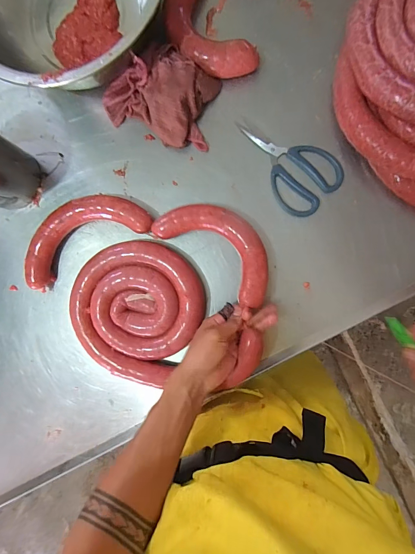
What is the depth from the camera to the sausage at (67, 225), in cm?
53.3
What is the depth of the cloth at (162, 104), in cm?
50.0
